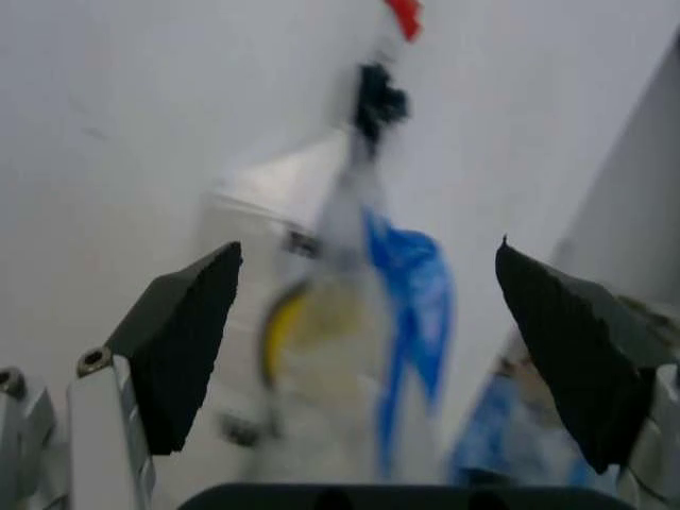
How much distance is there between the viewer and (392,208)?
1.564 feet

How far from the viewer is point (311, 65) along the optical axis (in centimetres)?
36.8

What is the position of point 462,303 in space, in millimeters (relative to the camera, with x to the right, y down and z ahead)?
(218, 62, 613)

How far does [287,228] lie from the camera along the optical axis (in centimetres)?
35.8

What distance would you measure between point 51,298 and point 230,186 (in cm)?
19.0

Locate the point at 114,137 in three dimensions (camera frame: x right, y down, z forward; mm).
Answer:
(-208, -83, 313)

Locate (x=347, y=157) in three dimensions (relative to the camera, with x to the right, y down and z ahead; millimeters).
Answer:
(8, -81, 377)

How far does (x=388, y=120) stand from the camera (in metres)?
0.387

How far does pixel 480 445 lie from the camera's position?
0.928 metres

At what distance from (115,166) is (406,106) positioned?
0.301 m

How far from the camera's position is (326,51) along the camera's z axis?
0.370 m

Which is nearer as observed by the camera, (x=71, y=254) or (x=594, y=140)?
(x=71, y=254)

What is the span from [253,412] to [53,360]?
21.3cm

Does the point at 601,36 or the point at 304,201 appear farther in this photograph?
the point at 601,36

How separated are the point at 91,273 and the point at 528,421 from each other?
113.3 centimetres

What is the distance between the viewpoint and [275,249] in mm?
357

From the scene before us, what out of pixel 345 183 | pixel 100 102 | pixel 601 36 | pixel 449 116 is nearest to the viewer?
pixel 100 102

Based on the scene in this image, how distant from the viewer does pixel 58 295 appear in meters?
0.334

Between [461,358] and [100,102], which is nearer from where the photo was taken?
[100,102]

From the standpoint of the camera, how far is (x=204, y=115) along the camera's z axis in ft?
1.113

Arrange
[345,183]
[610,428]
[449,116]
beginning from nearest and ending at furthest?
[610,428] < [345,183] < [449,116]

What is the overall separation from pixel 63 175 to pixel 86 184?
0.70 inches

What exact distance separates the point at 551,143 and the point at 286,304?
0.495 meters
